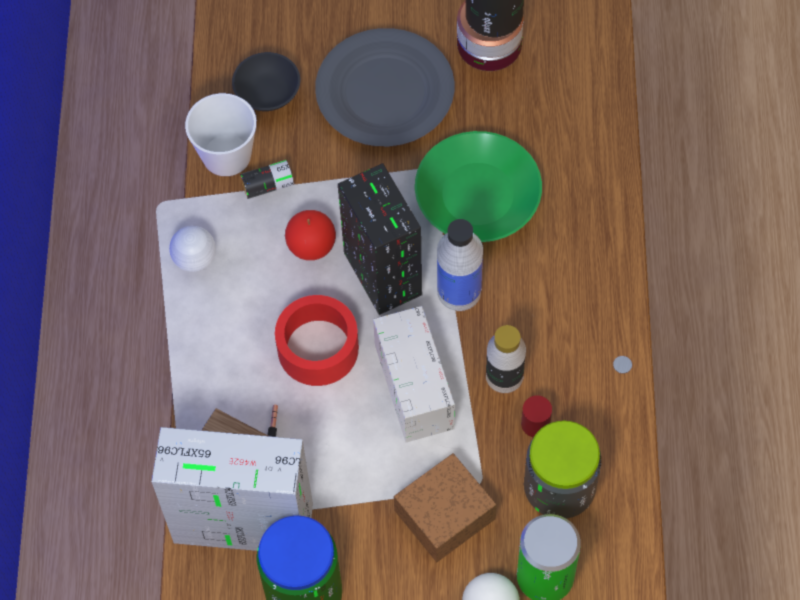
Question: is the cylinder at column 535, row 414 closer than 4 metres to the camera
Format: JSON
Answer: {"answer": true}

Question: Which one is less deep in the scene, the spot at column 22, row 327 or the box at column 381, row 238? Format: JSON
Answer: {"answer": "box at column 381, row 238"}

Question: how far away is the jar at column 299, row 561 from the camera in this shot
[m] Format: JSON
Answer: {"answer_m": 2.13}

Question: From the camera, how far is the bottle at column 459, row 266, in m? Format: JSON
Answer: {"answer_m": 2.32}

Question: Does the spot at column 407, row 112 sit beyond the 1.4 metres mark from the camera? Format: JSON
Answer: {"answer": true}

